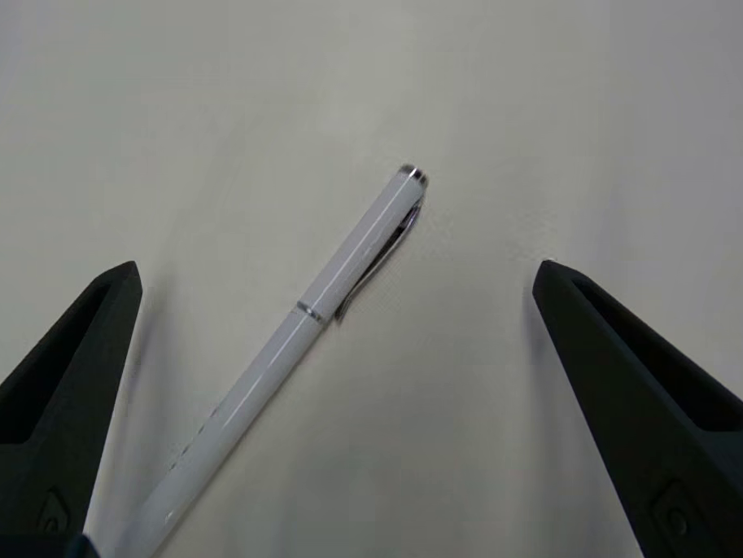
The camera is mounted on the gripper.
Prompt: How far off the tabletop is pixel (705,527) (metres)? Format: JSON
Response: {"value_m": 0.06}

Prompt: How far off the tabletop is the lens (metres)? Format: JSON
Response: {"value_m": 0.14}

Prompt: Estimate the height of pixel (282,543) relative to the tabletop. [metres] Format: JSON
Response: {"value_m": 0.00}

